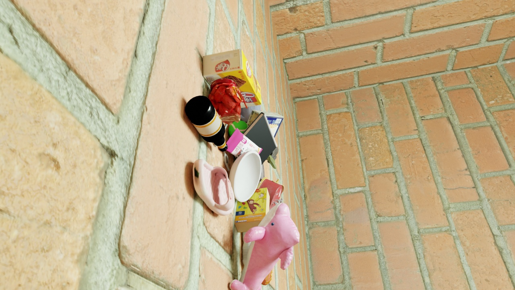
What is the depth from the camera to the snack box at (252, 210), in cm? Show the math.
Edge pixels: (234, 222), (269, 198)
Physical size parallel to the image plane ≈ 12.3 cm
Apparent size = √((269 − 234)² + (222 − 198)²) = 42 px
Focal length ≈ 370 px
Depth = focal length × physical size ÷ apparent size = 370 × 12.3 ÷ 42 = 108.4 cm
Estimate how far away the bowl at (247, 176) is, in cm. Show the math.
Edge pixels: (253, 150), (238, 201)
Physical size parallel to the image plane ≈ 15.1 cm
Apparent size = √((253 − 238)² + (201 − 150)²) = 53 px
Depth = focal length × physical size ÷ apparent size = 370 × 15.1 ÷ 53 = 105.4 cm
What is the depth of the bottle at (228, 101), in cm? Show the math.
Edge pixels: (216, 79), (239, 121)
Physical size parallel to the image plane ≈ 12.2 cm
Apparent size = √((239 − 216)² + (121 − 79)²) = 48 px
Depth = focal length × physical size ÷ apparent size = 370 × 12.2 ÷ 48 = 94.0 cm
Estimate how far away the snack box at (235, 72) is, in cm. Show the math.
Edge pixels: (204, 78), (256, 78)
Physical size parallel to the image plane ≈ 14.8 cm
Apparent size = 256 − 204 = 52 px
Depth = focal length × physical size ÷ apparent size = 370 × 14.8 ÷ 52 = 105.3 cm
